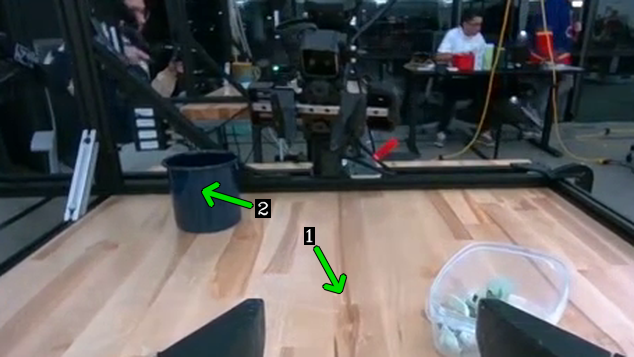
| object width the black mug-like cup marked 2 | 85 mm |
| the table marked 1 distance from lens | 460 mm |
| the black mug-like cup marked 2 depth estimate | 578 mm |
